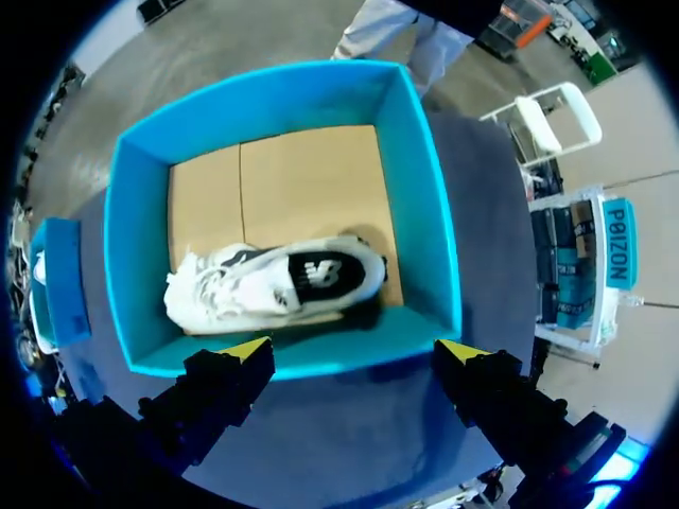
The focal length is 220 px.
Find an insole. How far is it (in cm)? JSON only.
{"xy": [324, 275], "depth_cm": 25.5}
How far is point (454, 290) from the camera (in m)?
0.180
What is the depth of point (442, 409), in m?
0.331
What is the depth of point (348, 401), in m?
0.307
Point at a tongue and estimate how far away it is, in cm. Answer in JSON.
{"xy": [265, 291], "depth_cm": 19.6}
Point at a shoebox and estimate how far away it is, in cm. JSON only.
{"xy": [312, 129], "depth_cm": 29.3}
